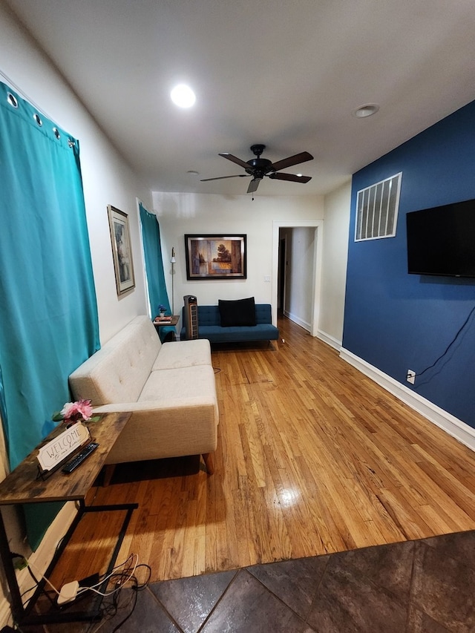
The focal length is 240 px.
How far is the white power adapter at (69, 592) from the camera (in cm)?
105.8
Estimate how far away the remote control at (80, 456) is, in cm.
105.9
